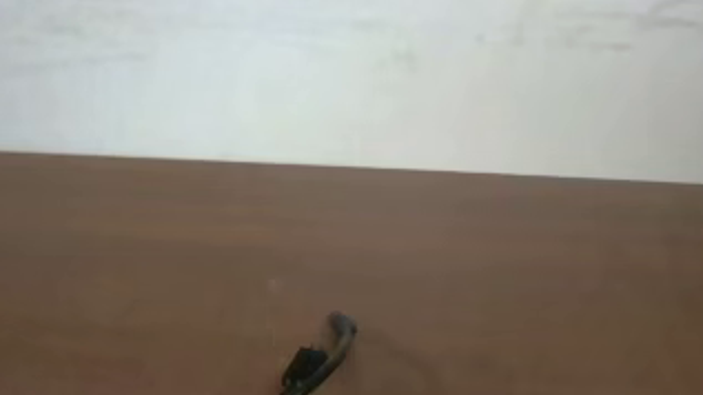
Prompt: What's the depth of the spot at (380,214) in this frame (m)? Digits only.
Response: 0.57

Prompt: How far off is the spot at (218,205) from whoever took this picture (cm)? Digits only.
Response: 60

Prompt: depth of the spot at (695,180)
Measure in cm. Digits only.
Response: 59

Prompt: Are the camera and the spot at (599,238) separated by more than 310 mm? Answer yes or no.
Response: Yes.

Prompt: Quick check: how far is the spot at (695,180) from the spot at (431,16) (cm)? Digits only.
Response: 26

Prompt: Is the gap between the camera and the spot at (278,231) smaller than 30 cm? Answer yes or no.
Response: No.

